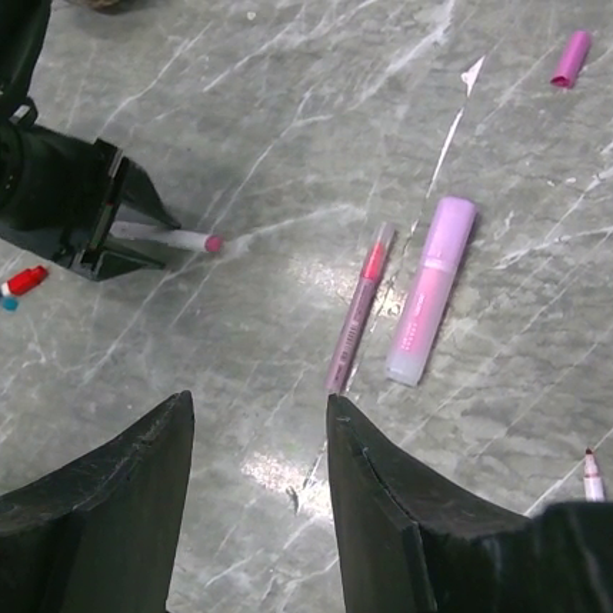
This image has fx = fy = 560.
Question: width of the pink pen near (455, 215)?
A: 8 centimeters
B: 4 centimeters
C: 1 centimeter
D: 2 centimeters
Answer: D

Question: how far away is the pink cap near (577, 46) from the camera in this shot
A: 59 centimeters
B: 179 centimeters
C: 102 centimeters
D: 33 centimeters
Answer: D

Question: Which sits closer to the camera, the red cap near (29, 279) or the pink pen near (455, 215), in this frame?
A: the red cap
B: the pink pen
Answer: B

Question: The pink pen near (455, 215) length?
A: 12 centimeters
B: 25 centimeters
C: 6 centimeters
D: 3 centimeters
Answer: A

